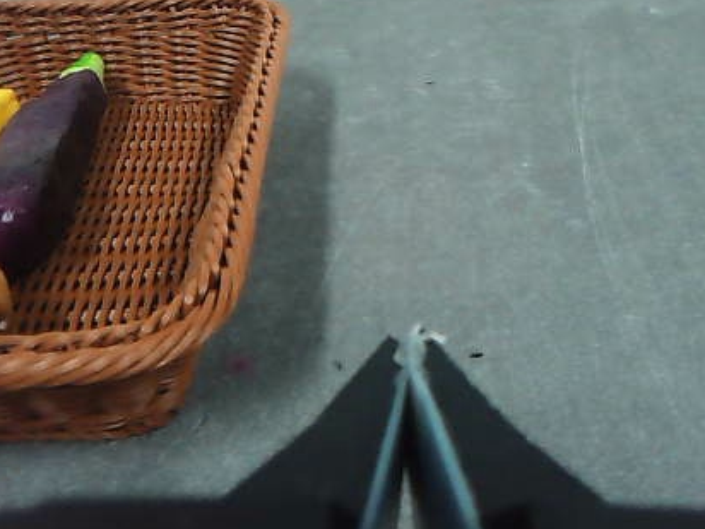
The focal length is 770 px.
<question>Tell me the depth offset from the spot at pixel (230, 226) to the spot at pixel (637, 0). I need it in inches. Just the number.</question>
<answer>12.7</answer>
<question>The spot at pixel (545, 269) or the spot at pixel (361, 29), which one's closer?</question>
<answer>spot at pixel (545, 269)</answer>
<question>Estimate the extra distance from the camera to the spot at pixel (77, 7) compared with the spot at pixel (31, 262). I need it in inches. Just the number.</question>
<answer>4.6</answer>
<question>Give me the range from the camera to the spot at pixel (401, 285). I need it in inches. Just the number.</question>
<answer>13.0</answer>
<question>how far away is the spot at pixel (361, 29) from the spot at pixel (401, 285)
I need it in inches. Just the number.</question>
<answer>11.3</answer>
